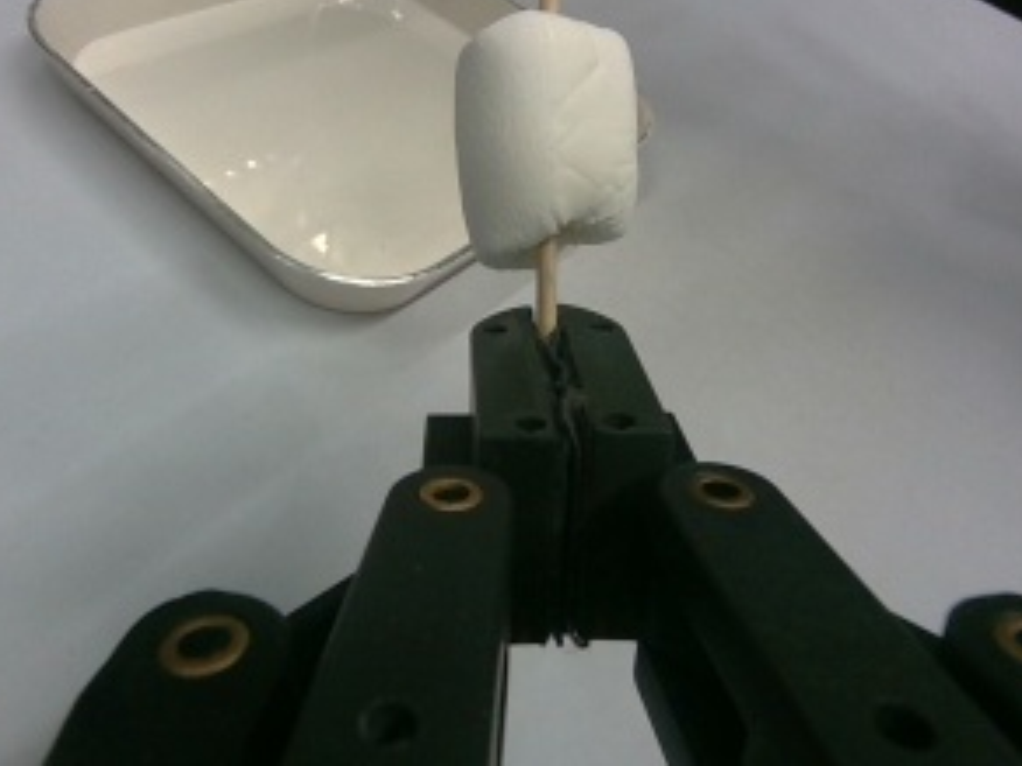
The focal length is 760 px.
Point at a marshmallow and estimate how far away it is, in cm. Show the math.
Location: (544, 92)
Opposite edges: (546, 15), (546, 236)
Apparent span = 236 - 15 = 221 px
Physical span ≈ 2.8 cm
Distance = focal length · physical span / apparent span = 760 · 2.8 / 221 = 9.6 cm
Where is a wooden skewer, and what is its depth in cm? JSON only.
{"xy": [544, 250], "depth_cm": 10.7}
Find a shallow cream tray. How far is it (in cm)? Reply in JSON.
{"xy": [260, 50], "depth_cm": 25.4}
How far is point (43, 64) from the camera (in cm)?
22.8
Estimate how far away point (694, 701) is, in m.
0.067
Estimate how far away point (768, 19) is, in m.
0.364
